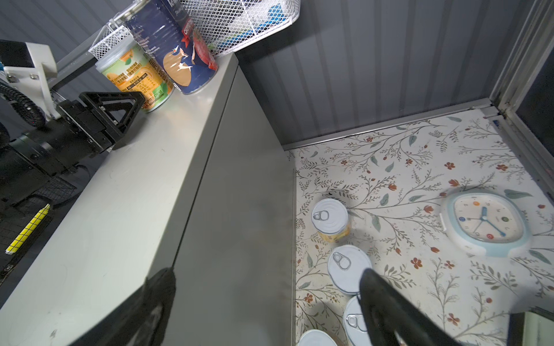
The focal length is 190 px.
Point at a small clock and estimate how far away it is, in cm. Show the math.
Position in the image: (483, 220)
Edges: (483, 255), (488, 192)
Apparent size = sqrt((488 - 483)^2 + (255 - 192)^2) = 63 px
Actual size: about 10.2 cm
Depth = focal length * actual size / apparent size = 190 * 10.2 / 63 = 30.8 cm
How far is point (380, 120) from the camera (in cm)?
56.7
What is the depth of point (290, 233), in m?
0.45
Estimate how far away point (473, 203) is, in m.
0.34
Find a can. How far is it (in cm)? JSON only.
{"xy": [131, 70], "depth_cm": 29.8}
